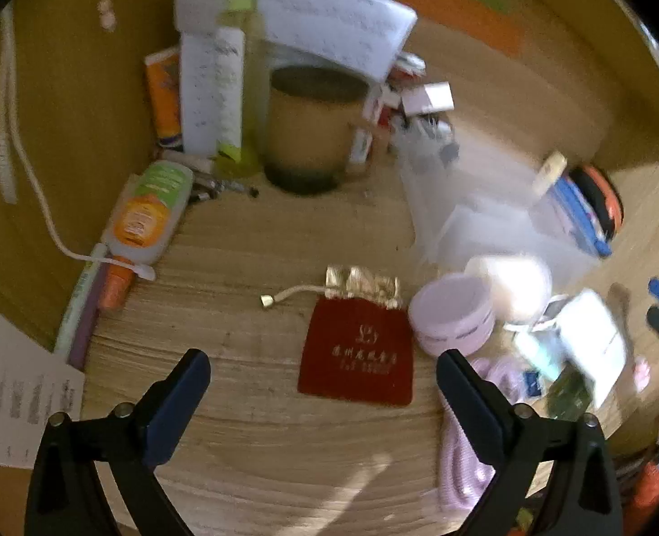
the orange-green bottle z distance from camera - 7.4 in
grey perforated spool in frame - no
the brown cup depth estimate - 8.2 in
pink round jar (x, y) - [454, 315]
